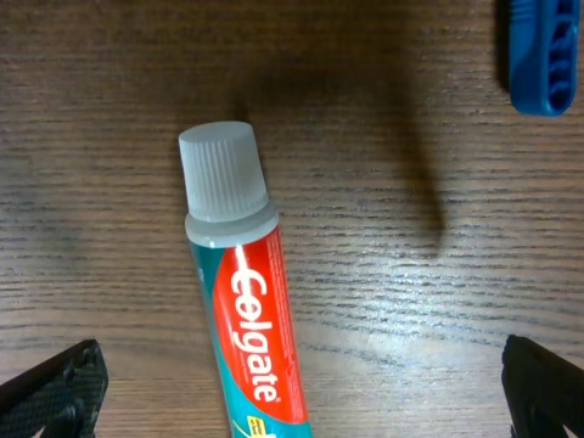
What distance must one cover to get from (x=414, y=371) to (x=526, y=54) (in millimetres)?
102

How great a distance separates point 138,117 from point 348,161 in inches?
2.10

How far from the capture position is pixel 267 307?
0.096 m

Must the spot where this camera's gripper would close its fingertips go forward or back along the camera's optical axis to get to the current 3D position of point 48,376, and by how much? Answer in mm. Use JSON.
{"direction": "back", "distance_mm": 18}

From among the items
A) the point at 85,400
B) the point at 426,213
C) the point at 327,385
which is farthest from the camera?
the point at 327,385

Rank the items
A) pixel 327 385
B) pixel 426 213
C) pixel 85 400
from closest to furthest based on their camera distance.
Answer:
pixel 85 400, pixel 426 213, pixel 327 385

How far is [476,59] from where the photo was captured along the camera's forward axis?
0.303 ft

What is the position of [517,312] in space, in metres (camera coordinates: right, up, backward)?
(0.072, -0.030, -0.126)

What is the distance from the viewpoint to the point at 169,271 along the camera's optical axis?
0.115 metres

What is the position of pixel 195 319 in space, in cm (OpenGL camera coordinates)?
(-3.0, -3.1, -12.2)

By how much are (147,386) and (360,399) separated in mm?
74

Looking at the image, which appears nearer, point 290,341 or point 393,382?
point 290,341

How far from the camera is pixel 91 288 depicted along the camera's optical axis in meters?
0.116

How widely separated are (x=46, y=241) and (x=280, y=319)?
0.225 ft

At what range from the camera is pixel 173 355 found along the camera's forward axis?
0.129 metres

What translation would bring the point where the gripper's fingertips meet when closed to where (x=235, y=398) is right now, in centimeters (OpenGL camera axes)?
(-1.6, -1.7, -1.8)

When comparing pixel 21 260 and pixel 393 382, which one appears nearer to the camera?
pixel 21 260

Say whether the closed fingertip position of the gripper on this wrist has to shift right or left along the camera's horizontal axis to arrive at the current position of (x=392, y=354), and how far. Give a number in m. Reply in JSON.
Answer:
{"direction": "right", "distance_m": 0.033}

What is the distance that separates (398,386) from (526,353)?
6.7cm

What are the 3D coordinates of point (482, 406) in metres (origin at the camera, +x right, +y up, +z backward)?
(0.070, -0.069, -0.144)

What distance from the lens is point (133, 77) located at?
92mm

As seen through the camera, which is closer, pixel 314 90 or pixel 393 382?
pixel 314 90

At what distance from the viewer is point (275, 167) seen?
102 mm

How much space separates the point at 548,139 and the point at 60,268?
13.8 cm

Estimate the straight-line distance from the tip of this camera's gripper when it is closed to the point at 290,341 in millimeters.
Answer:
13

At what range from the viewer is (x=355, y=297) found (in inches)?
4.76

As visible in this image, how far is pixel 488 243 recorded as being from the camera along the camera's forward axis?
0.114 metres
